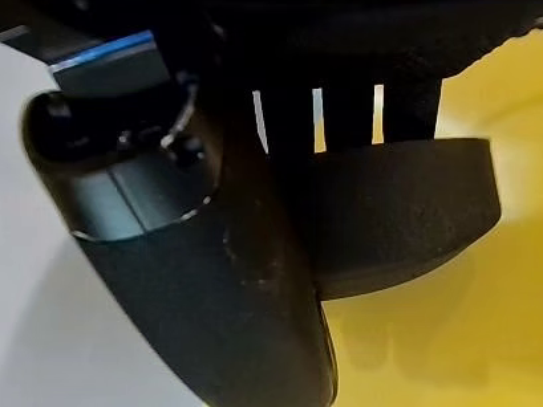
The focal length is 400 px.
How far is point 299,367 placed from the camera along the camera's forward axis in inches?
2.82

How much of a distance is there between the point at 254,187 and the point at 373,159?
1.20 inches

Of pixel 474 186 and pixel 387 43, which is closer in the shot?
pixel 387 43

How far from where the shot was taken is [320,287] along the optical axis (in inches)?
3.08

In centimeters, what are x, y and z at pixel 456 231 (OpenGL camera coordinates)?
(4.0, -0.6, -8.3)

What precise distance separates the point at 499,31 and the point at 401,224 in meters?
0.039

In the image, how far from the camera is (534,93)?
180 millimetres

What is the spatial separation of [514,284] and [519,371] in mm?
34

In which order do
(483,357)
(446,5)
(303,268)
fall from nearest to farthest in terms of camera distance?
(446,5), (303,268), (483,357)

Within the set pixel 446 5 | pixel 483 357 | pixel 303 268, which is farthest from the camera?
pixel 483 357

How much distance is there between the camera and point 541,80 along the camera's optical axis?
0.179 meters

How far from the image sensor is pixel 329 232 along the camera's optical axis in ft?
0.252

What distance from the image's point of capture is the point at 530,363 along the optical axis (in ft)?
0.444

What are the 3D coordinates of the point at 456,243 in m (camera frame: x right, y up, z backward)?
(0.040, -0.008, -0.082)

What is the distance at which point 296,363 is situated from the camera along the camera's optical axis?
7.1 centimetres

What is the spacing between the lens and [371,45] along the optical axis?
5.4 centimetres

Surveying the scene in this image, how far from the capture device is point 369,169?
0.261 feet

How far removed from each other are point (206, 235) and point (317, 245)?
2.7cm

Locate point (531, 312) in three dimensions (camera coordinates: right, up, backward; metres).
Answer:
(0.099, -0.041, -0.142)

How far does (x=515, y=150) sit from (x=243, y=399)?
168mm

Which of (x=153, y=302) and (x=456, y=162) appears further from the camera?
(x=456, y=162)

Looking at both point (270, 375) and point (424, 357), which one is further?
point (424, 357)
